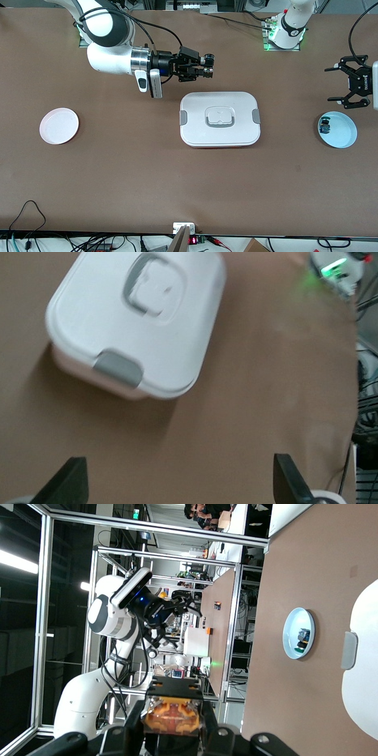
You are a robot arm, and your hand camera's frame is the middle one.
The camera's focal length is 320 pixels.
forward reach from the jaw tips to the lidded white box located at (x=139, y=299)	33 centimeters
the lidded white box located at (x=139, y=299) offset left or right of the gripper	left by 9 centimeters
